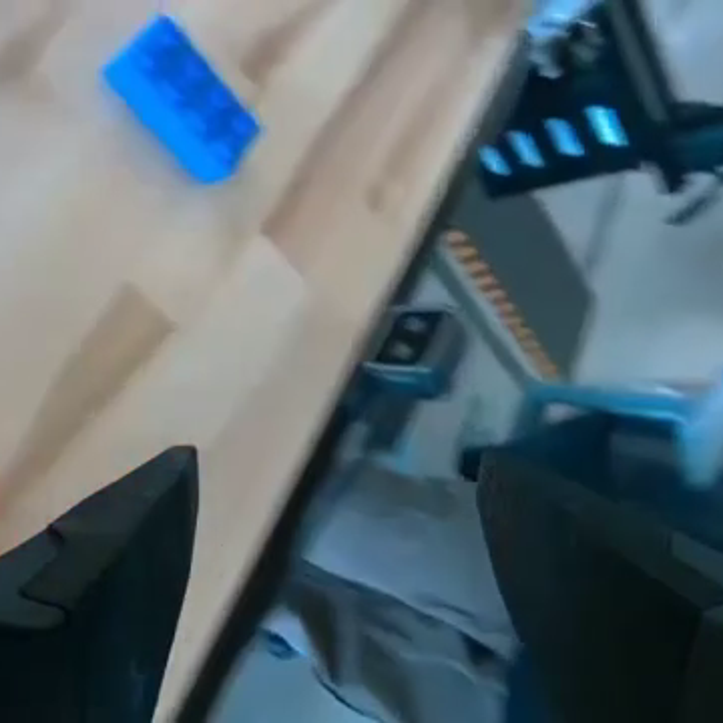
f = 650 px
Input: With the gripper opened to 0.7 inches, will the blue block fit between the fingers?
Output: No
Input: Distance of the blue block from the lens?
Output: Its depth is about 10.9 inches.
